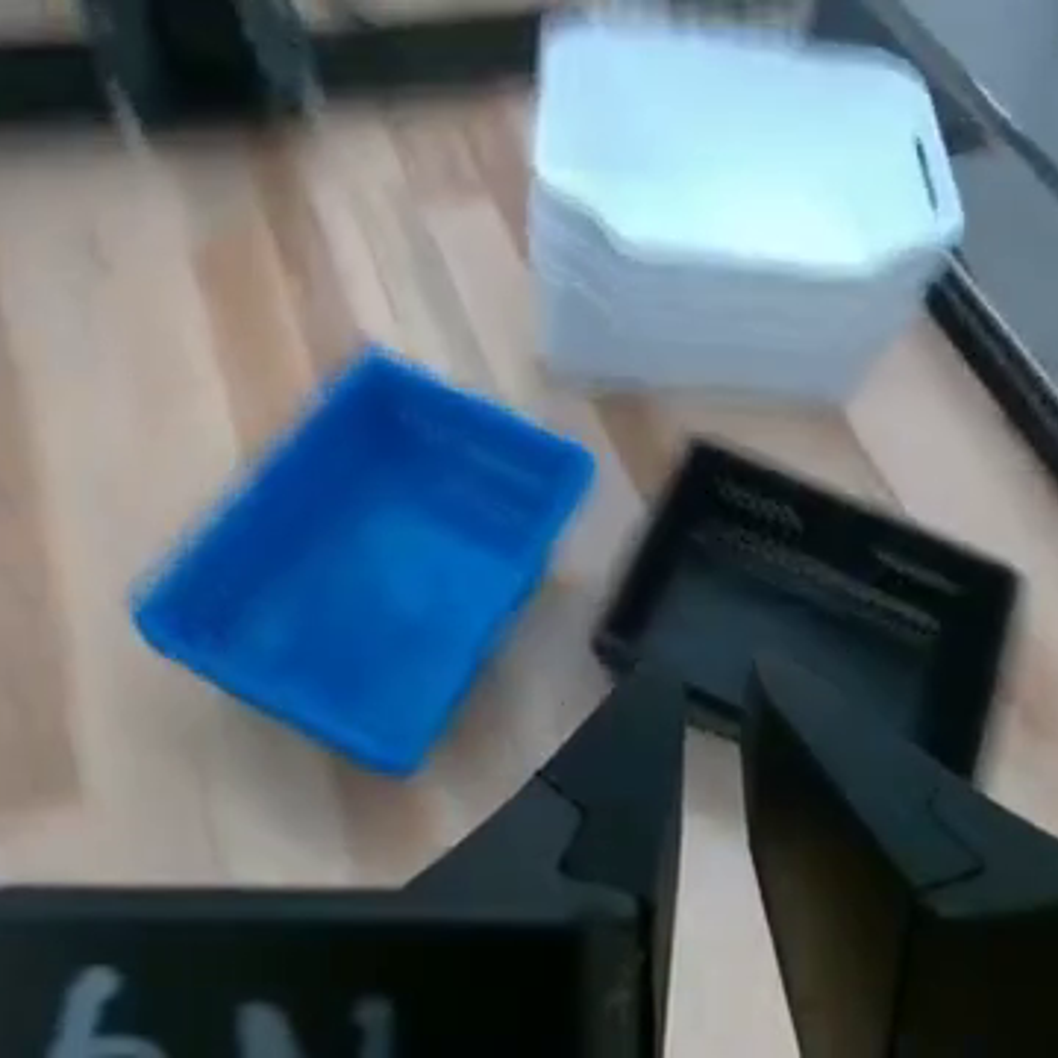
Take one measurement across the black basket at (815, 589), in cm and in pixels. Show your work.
Real span ~ 16.3 cm
Edge pixels: (639, 550), (1000, 656)
Apparent span = sqrt((1000 - 639)**2 + (656 - 550)**2) = 376 px
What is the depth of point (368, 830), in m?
0.371
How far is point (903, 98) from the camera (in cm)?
51.3
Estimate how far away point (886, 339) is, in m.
0.490
